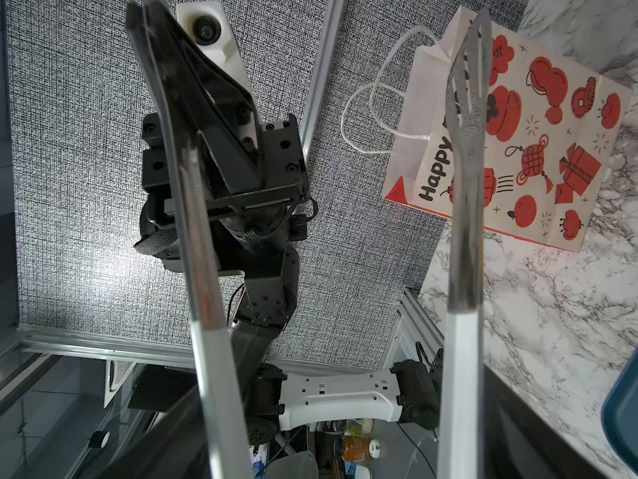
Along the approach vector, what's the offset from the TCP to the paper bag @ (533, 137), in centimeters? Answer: 27.6 cm
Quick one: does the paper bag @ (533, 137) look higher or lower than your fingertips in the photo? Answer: higher
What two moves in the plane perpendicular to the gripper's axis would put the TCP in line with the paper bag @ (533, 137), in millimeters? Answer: 222 mm to the right and 39 mm up
